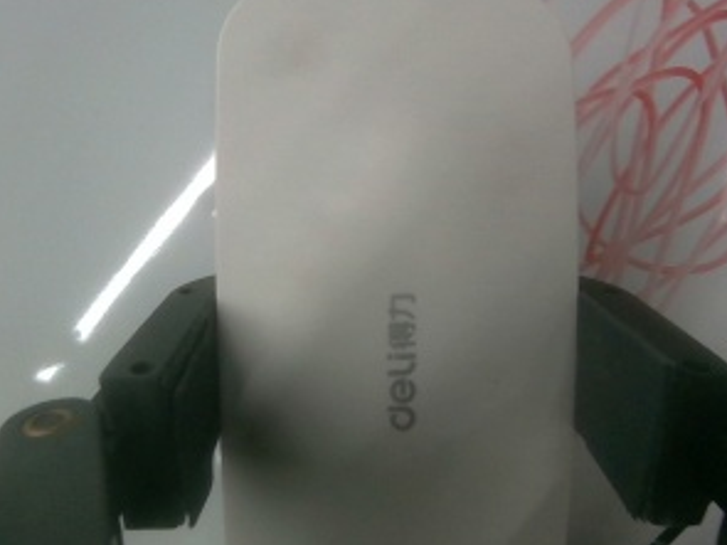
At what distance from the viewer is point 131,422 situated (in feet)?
0.22

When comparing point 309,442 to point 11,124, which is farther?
point 11,124

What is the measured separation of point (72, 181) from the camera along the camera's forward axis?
0.383ft

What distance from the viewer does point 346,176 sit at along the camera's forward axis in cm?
8.5

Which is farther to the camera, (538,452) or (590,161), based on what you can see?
(590,161)

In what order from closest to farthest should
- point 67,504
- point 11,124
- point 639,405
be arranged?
1. point 67,504
2. point 639,405
3. point 11,124

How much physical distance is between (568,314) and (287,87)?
0.192 ft

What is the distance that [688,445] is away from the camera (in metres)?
0.07

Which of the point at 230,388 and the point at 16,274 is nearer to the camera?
the point at 230,388

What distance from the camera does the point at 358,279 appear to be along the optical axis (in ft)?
0.28

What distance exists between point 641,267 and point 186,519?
0.347ft

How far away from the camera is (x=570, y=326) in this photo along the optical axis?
0.294ft

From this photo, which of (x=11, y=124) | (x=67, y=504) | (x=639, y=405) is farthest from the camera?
(x=11, y=124)

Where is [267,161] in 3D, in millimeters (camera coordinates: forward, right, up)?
(85, -15, 18)

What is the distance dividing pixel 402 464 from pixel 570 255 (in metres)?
0.04

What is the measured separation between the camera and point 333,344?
86 millimetres

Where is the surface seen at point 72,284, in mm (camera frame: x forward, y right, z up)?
(118, -66, -3)

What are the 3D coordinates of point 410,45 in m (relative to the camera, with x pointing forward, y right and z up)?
(0.085, 0.007, 0.036)

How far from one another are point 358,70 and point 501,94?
23mm

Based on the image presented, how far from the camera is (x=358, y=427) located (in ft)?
0.29

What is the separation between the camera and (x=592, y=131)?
0.391 ft

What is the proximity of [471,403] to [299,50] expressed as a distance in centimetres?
6.3

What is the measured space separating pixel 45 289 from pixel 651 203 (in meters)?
0.14
